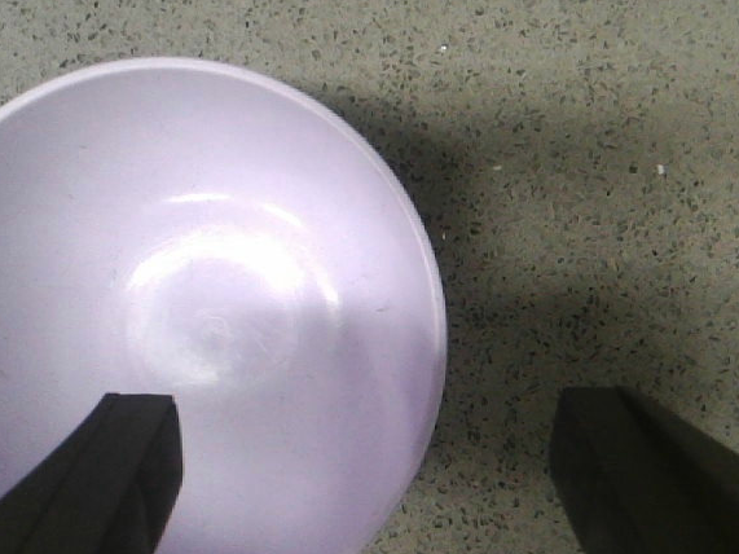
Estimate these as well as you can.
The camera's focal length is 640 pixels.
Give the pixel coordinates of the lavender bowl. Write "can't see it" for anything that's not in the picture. x=202, y=328
